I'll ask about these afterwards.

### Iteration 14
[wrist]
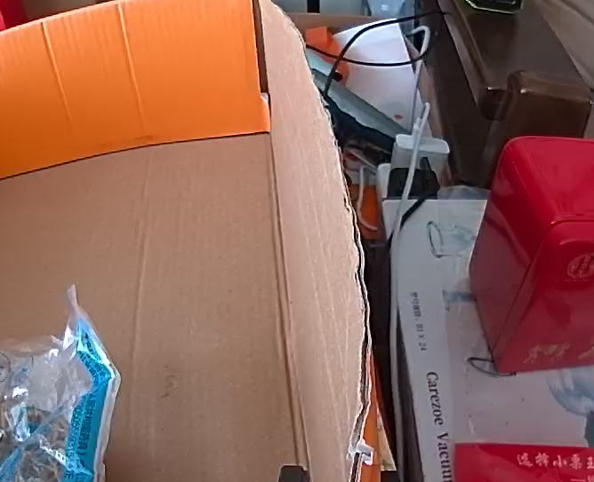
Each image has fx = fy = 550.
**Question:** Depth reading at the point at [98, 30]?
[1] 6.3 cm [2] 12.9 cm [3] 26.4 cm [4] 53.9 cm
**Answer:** 3

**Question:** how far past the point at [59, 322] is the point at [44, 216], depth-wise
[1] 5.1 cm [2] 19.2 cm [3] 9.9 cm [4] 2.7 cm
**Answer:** 1

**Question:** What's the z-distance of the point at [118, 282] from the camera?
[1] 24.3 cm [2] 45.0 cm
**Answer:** 1

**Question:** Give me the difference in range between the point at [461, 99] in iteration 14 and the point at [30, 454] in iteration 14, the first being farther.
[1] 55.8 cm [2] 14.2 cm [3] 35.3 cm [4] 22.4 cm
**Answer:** 3


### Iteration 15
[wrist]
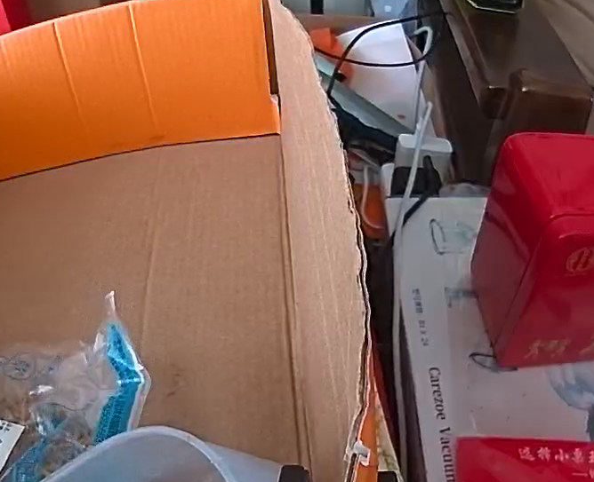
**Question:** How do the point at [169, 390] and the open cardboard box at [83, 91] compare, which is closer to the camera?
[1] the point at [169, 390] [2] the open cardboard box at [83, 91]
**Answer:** 1

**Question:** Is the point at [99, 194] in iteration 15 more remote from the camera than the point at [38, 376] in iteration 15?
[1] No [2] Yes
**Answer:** 2

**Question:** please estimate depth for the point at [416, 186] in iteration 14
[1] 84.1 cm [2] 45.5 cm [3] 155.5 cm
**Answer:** 2

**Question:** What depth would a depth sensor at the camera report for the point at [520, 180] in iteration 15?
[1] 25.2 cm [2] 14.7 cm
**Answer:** 1

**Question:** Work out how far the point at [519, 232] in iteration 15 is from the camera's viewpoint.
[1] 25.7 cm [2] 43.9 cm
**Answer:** 1

